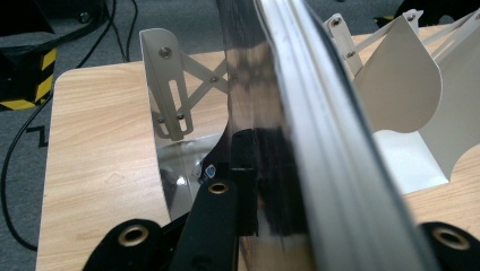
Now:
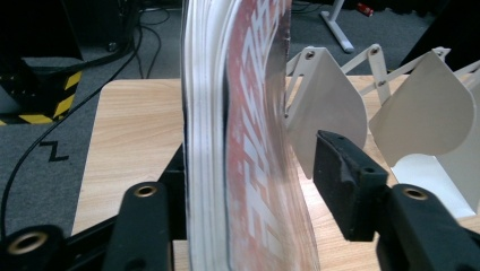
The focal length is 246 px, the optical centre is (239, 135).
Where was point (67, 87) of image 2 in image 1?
[44, 67]
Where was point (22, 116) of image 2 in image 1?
[2, 103]
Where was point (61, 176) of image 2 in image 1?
hidden
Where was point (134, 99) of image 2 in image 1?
[91, 91]
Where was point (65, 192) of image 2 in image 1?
hidden
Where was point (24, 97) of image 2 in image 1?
[1, 82]
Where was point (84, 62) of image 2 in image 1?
[57, 38]
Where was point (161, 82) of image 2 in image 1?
[119, 68]
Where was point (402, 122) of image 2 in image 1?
[374, 95]
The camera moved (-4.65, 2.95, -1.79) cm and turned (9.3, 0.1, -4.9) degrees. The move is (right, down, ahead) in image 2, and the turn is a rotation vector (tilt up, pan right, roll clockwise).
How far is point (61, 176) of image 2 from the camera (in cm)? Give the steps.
Same point in image 1: hidden, so can't triangulate
Depth ≈ 90.5 cm
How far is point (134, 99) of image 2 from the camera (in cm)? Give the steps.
Same point in image 1: (91, 91)
Lens distortion: small
Without the rotation = (91, 91) rotated by (-9.3, -0.1, 4.9) degrees = (96, 119)
Disparity in x = 96 − 134 = -38 px
Pixels from centre = 96 − 239 = -143 px
Depth = (focal length × move right − pixels from centre × move ahead) ÷ disparity = (246 × (-4.65) − (-143) × (-1.79)) ÷ (-38) = (-1143.9 − 255.97) ÷ (-38) = -1399.87 ÷ (-38) = 36.8 cm
